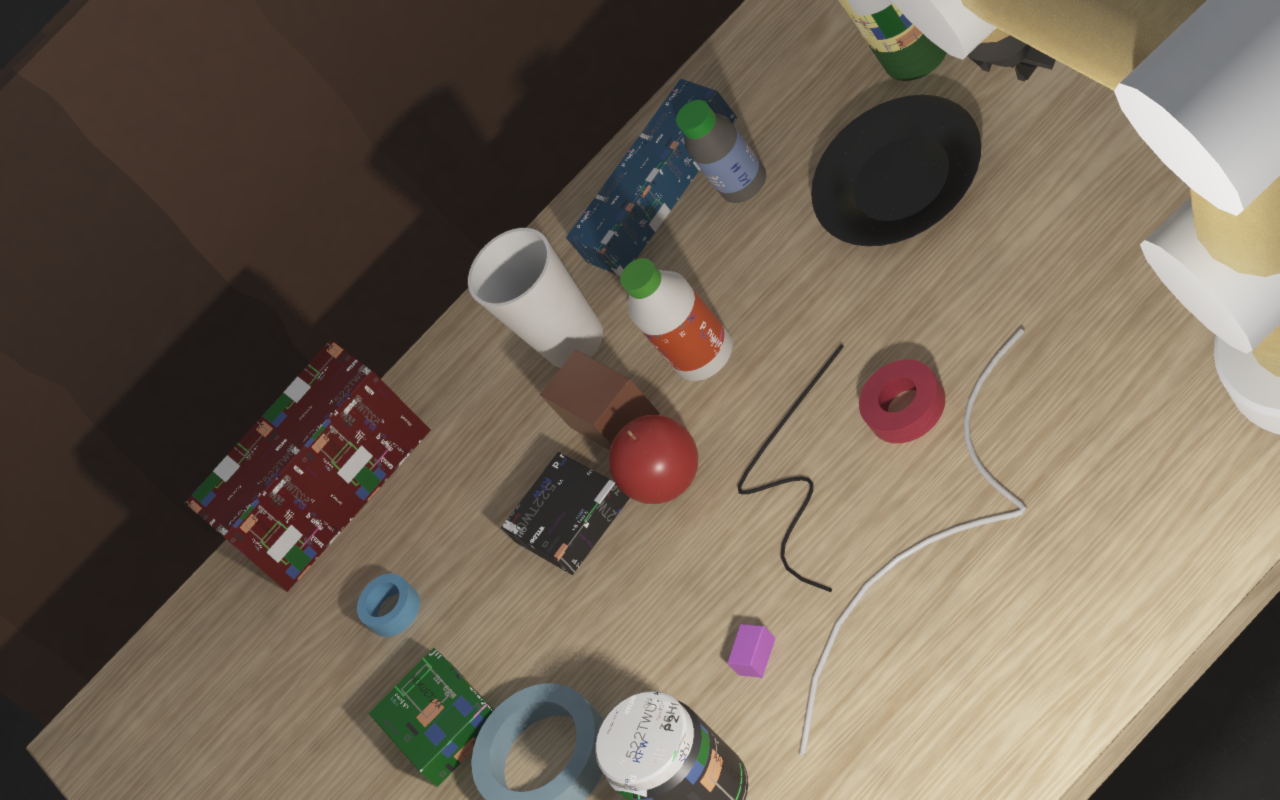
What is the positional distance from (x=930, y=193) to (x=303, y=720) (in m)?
0.665

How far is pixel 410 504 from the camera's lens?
252.1 cm

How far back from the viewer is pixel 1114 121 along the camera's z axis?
7.820ft

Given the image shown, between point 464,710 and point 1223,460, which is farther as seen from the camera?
point 464,710

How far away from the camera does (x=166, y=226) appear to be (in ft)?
8.753

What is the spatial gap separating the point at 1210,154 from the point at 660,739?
63.8cm

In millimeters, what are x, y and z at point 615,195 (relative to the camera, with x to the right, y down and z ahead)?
(-21, -173, 2544)

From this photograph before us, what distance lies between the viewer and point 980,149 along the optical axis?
94.94 inches

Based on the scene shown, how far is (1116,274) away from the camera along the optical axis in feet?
7.551

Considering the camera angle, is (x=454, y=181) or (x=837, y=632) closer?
(x=837, y=632)

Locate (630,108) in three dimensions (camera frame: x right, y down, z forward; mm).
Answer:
(-9, -283, 2921)

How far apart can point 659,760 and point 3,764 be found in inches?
64.02

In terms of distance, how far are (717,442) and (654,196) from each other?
0.254 meters

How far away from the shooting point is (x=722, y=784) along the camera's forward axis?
85.42 inches

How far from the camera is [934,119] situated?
2.460 m

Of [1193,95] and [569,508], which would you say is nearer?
[1193,95]

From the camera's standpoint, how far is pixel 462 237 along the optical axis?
9.429 feet
